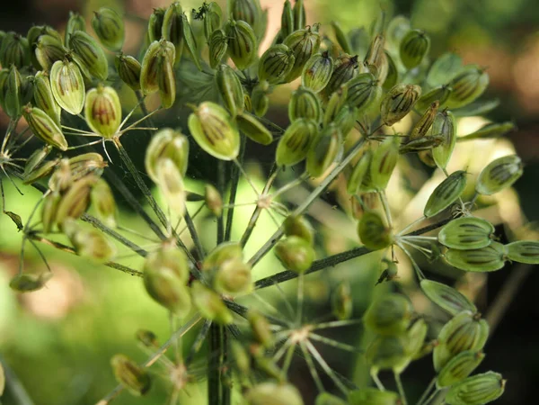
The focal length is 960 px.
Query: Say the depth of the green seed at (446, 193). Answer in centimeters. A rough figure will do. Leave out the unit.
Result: 15
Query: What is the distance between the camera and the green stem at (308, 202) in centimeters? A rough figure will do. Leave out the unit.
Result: 15
